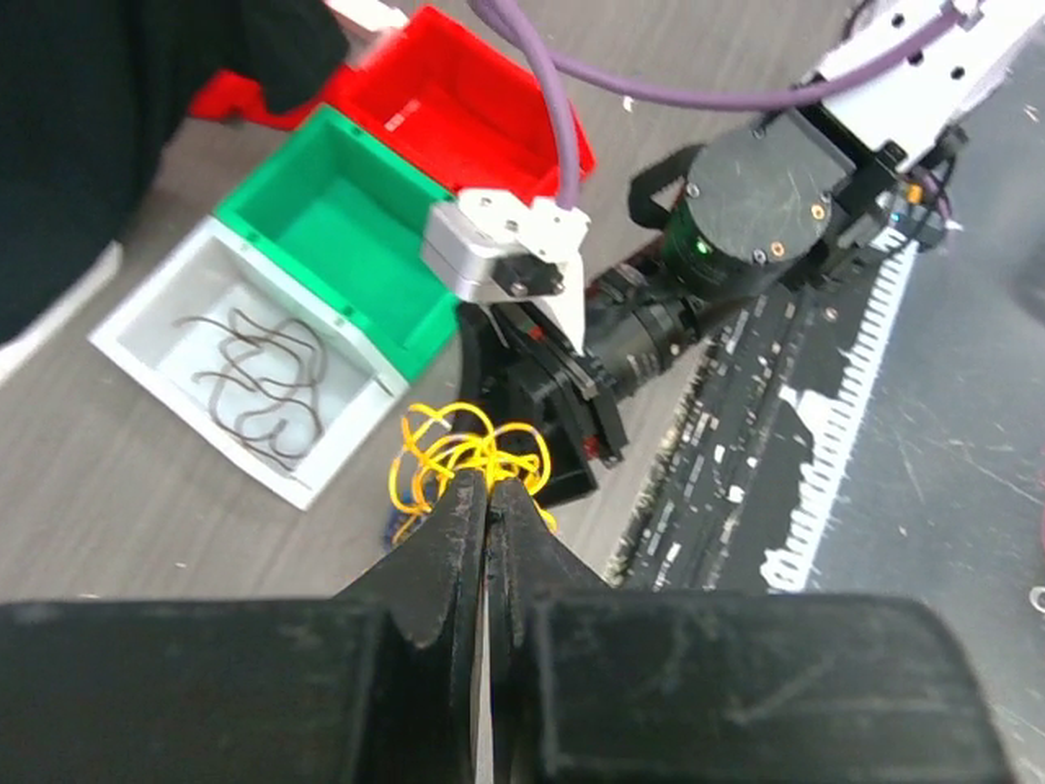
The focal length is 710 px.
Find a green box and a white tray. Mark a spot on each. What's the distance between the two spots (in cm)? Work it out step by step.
Green box: pixel (329, 204), depth ≈ 58.9 cm
White tray: pixel (217, 276), depth ≈ 53.4 cm
Gap across the image ≈ 10.0 cm
Depth gap = 58.9 - 53.4 = 5.5 cm
Distance = sqrt(gap across the image^2 + depth gap^2) = sqrt(10.0^2 + 5.5^2) = 11.4 cm
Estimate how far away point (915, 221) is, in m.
0.616
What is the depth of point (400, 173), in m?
0.519
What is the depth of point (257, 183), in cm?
50.9
